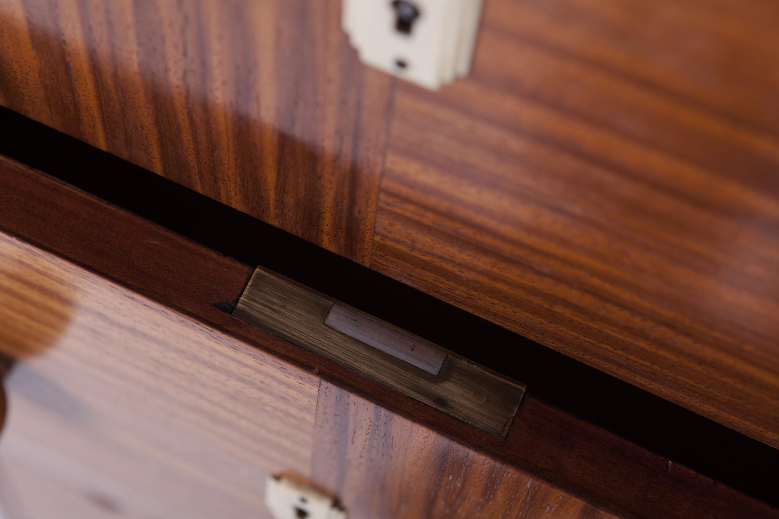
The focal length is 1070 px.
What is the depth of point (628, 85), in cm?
16.7
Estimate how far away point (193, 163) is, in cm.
22.5
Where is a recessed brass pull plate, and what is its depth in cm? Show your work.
Pixel: (380, 351)
Edge pixels: (244, 291), (515, 412)
Span in pixels = sqrt((515 - 244)**2 + (412 - 291)**2) = 297 px
Real span ~ 6.3 cm
Distance = focal length * real span / span in pixels = 1070 * 6.3 / 297 = 22.7 cm
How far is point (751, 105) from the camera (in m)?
0.163
